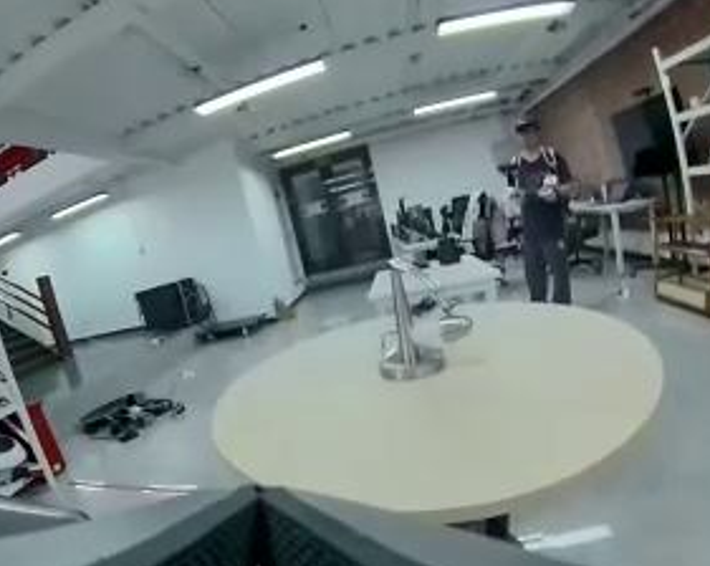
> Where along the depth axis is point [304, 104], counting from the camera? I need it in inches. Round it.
200 inches.
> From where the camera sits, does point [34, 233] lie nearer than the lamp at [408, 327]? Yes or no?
No.
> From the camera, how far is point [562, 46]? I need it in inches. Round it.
190 inches.
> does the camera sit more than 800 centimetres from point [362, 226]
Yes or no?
No.
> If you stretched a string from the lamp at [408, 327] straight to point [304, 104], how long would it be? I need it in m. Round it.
5.02 metres.
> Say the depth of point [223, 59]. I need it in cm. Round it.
317 centimetres.
